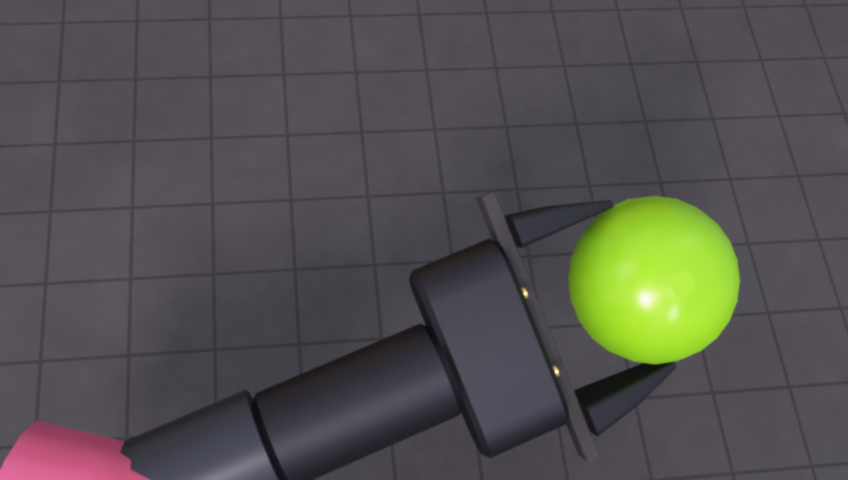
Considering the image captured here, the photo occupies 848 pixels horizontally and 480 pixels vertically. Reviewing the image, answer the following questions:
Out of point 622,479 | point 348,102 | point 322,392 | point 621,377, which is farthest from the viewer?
point 348,102

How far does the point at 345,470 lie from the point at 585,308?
0.175 metres

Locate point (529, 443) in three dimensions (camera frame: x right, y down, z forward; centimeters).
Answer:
(5.5, 10.6, 52.5)

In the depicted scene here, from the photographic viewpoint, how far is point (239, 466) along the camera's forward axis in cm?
37.5

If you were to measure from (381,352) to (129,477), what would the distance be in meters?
0.105

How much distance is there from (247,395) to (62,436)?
71 millimetres

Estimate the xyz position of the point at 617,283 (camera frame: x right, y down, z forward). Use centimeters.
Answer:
(7.5, 1.7, 38.8)

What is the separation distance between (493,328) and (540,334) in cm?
2.3

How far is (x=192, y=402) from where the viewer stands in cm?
51.8

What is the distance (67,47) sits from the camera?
61.2 cm

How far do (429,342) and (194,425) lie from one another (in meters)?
0.095

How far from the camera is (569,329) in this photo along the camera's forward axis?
21.95 inches

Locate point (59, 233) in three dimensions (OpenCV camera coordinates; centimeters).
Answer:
(-20.1, -0.4, 55.5)

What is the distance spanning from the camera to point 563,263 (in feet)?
1.891

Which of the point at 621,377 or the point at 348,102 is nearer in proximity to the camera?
the point at 621,377

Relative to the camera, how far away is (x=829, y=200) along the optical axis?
0.614 metres

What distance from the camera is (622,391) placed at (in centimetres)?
40.5

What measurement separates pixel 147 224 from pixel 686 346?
31.2 cm

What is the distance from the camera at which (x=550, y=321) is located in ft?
1.833

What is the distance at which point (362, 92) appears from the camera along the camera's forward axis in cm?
61.8

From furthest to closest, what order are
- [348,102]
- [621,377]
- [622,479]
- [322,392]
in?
[348,102]
[622,479]
[621,377]
[322,392]
